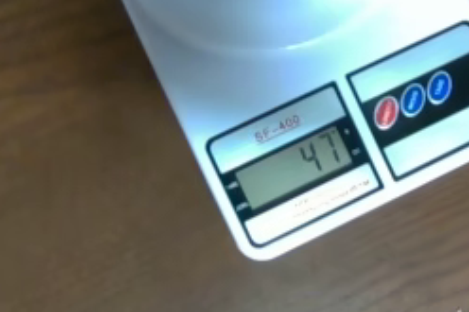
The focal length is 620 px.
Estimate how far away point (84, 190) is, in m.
0.297
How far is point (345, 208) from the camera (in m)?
0.286
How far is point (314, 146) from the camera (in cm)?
28.8
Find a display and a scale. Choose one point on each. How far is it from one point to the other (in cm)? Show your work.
Display: at (312, 157), depth ≈ 28.8 cm
Scale: at (335, 80), depth ≈ 28.9 cm
Offset in the image plane ≈ 3.8 cm
Depth offset = 28.9 - 28.8 = 0.1 cm
Total distance = √(offset in the image plane² + depth offset²) = √(3.8² + 0.1²) = 3.8 cm
